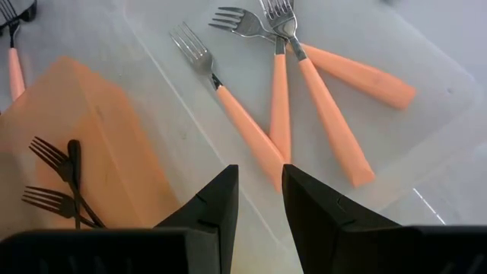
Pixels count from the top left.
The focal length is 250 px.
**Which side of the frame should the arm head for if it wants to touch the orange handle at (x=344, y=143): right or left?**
Right

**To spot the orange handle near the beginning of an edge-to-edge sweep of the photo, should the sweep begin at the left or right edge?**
Right

